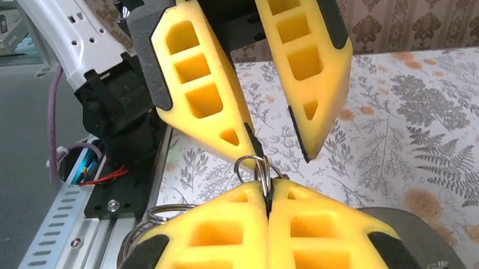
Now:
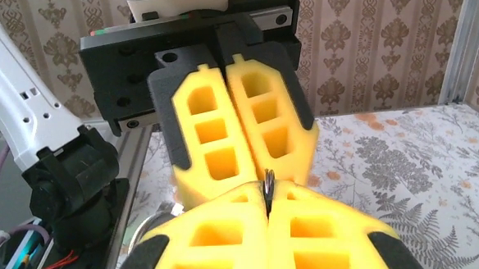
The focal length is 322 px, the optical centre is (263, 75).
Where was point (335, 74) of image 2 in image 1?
[373, 11]
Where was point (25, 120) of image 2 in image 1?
[73, 42]
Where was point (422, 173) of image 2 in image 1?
[460, 111]
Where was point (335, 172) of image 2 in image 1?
[369, 107]
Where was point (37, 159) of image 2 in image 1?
[85, 80]
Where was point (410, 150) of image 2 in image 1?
[448, 89]
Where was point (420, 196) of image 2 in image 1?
[456, 132]
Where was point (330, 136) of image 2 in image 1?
[365, 73]
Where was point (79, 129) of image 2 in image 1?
[122, 55]
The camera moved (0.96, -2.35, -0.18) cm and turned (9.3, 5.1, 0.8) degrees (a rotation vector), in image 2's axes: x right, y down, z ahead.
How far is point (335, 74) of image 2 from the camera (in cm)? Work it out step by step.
Match in image 1: (373, 11)
Lens distortion: small
Without the rotation = (373, 11) rotated by (-9.3, -5.1, -0.8) degrees = (340, 64)
Shift in y = 64 − 74 = -10 px
Pixels from centre = 64 − 75 = -11 px
Depth = (focal length × move down − pixels from centre × move ahead) / shift = (322 × (-2.35) − (-11) × (-0.18)) / (-10) = (-756.7 − 1.98) / (-10) = -758.68 / (-10) = 75.9 cm
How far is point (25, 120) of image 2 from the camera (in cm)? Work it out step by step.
Match in image 1: (73, 42)
Lens distortion: small
Without the rotation = (73, 42) rotated by (-9.3, -5.1, -0.8) degrees = (33, 97)
Shift in y = 97 − 120 = -23 px
Pixels from centre = 97 − 75 = 22 px
Depth = (focal length × move down − pixels from centre × move ahead) / shift = (322 × (-2.35) − 22 × (-0.18)) / (-23) = (-756.7 − (-3.96)) / (-23) = -752.74 / (-23) = 32.7 cm
